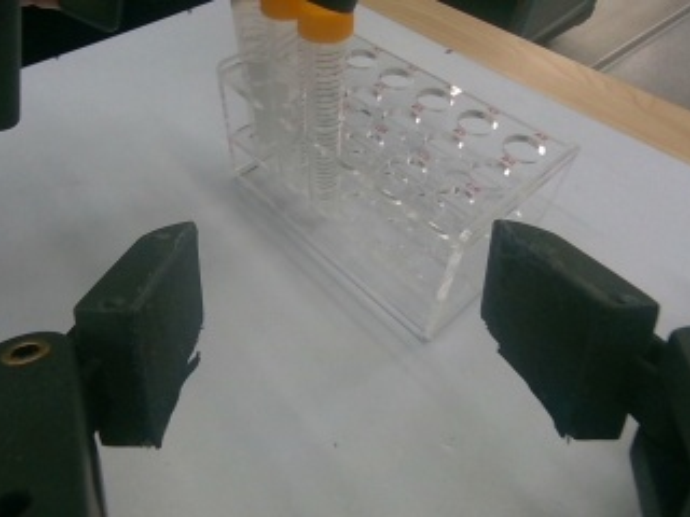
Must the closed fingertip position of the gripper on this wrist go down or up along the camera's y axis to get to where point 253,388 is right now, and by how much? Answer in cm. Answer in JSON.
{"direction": "down", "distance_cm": 4.9}

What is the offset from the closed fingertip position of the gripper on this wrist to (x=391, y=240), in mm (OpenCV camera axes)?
(20, -17, 94)

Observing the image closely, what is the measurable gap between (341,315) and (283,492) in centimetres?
8.3

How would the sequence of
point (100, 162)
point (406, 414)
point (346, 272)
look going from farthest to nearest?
1. point (100, 162)
2. point (346, 272)
3. point (406, 414)

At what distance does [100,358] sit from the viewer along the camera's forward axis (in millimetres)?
70

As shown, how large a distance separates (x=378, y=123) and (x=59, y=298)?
0.581 feet

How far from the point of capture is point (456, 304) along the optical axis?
0.767 feet

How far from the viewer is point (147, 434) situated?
0.074 meters

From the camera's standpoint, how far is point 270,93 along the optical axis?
215 mm

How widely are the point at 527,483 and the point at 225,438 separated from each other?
0.395 feet

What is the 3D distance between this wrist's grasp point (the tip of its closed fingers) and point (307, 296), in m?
0.123

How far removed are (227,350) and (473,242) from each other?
0.118 m

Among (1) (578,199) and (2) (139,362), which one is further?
(1) (578,199)

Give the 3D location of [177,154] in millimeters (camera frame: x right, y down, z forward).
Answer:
(-108, -67, 294)

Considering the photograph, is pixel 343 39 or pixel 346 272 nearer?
pixel 343 39

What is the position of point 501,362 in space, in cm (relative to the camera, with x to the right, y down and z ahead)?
(7.1, 4.8, 21.9)

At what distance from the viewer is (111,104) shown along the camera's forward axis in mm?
323

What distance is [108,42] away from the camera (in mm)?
375

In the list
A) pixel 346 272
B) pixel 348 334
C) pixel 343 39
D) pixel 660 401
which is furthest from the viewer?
pixel 346 272

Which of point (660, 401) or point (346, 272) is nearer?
point (660, 401)

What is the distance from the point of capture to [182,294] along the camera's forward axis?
0.290 feet

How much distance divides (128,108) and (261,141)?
0.144 m

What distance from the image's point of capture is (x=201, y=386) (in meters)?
0.201

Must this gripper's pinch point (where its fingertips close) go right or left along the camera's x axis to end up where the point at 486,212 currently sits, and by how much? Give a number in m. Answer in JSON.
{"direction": "right", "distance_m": 0.052}

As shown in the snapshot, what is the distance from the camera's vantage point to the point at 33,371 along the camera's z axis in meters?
0.061

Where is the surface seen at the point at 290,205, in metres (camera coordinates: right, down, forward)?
(-0.032, -0.030, 0.268)

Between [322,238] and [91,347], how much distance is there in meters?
0.191
